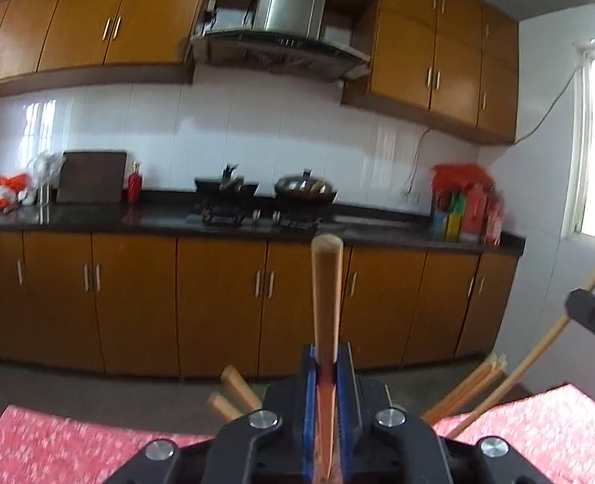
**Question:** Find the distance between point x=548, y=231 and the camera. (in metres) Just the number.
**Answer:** 1.589

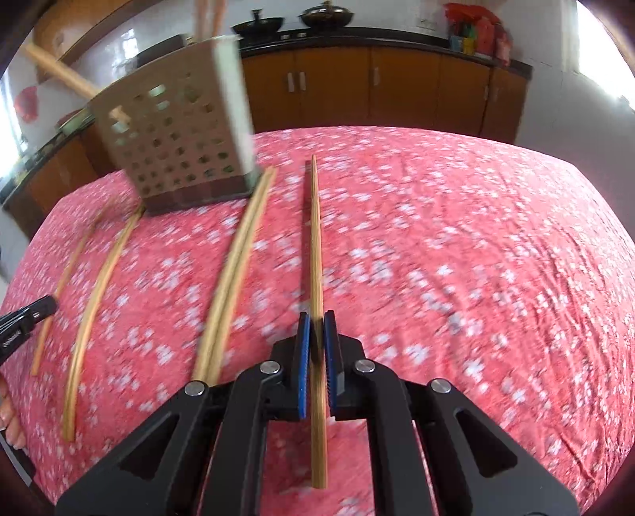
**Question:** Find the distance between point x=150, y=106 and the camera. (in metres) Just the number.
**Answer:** 0.129

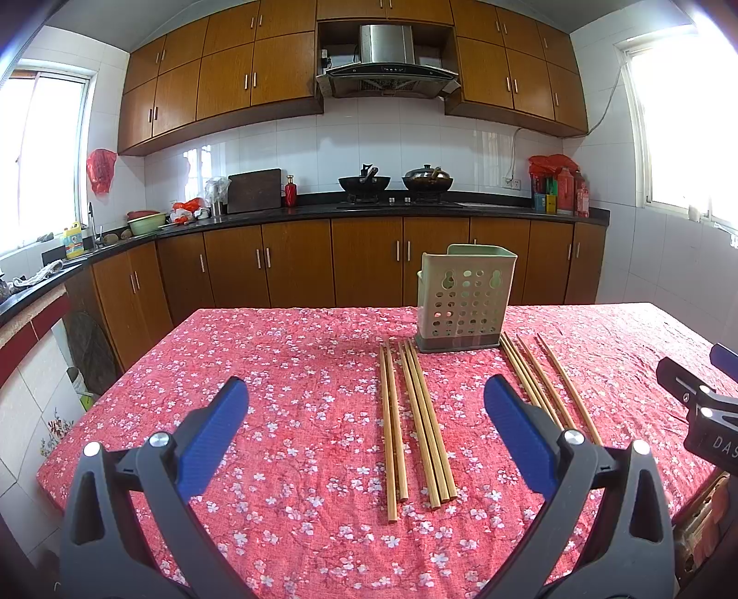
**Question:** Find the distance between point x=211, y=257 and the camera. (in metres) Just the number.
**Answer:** 1.480

